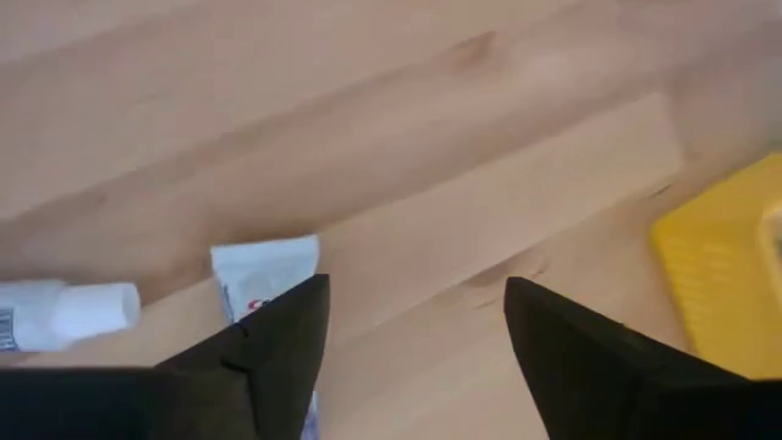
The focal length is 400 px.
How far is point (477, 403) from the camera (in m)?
0.18
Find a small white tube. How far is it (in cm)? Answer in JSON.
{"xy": [55, 313], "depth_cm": 12.2}
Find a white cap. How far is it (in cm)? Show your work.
Position in the image: (95, 309)
Edges: (94, 285), (97, 333)
Size in pixels = √((97 − 94)² + (333 − 285)²) = 48 px
Actual size ≈ 1.6 cm
Depth = focal length × actual size ÷ size in pixels = 400 × 1.6 ÷ 48 = 13.3 cm
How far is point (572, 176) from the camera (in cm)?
18.0
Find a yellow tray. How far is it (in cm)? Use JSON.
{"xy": [715, 237], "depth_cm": 15.2}
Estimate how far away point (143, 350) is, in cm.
14.3
